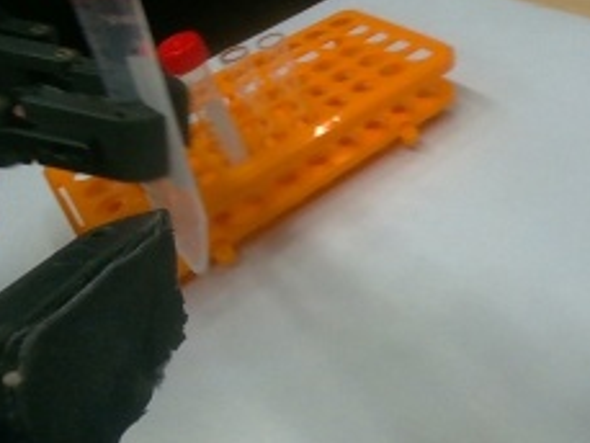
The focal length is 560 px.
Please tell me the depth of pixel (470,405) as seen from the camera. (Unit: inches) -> 8.9 inches
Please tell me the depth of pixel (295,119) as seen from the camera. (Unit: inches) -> 13.1 inches
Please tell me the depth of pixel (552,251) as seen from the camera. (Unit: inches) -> 10.4 inches
